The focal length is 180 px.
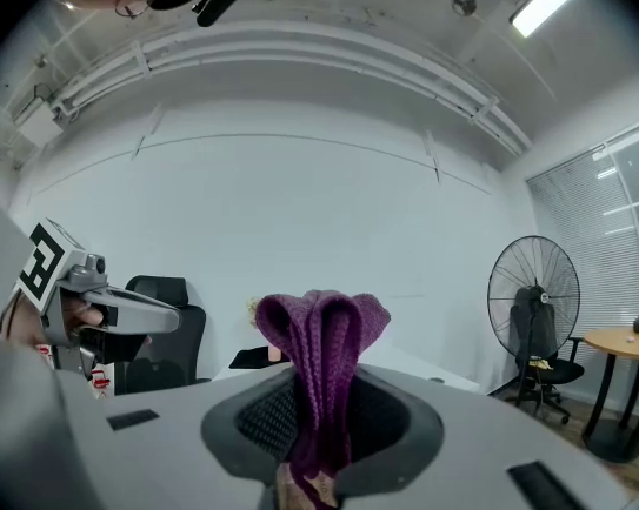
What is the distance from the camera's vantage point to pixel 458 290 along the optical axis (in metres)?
1.12

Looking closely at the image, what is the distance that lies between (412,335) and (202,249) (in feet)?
4.49

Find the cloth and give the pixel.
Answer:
[321, 361]

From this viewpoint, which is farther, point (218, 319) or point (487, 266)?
point (487, 266)

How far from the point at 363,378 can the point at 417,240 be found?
1.27 m

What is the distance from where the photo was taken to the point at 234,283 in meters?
0.90

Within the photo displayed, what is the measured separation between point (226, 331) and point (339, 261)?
0.74 meters

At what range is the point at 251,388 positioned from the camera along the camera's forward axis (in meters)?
0.07

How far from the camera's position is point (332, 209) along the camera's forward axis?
3.568ft

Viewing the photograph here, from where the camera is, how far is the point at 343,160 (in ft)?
3.92

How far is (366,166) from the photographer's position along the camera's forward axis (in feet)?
4.00

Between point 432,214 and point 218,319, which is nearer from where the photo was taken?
point 218,319

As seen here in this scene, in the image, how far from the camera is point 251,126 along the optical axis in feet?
3.70

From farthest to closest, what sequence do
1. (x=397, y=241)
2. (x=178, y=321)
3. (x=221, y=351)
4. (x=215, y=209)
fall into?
1. (x=397, y=241)
2. (x=215, y=209)
3. (x=221, y=351)
4. (x=178, y=321)

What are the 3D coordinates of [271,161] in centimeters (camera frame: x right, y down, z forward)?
(-31.7, -61.3, 109.5)

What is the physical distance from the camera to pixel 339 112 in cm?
131.4

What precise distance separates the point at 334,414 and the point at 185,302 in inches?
40.07

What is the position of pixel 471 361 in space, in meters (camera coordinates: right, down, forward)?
(1.242, 0.849, 1.009)
